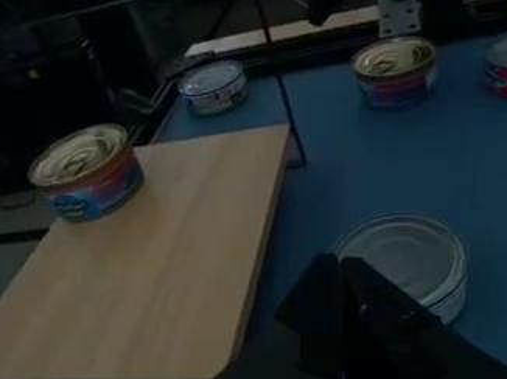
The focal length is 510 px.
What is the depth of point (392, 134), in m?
0.478
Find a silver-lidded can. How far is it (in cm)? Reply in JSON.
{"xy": [213, 83], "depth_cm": 59.8}
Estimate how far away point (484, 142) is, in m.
0.434
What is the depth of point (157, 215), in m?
0.393
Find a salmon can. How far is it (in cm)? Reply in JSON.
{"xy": [397, 61], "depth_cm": 50.5}
